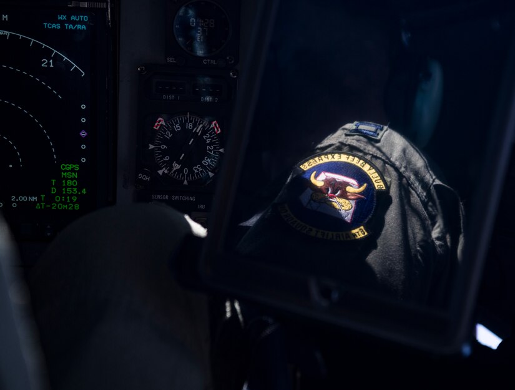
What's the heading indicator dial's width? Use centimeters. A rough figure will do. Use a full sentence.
The estimated width of the heading indicator dial is 7 centimeters.

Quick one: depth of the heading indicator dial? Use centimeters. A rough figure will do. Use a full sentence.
The distance from the camera to the heading indicator dial is 83 centimeters.

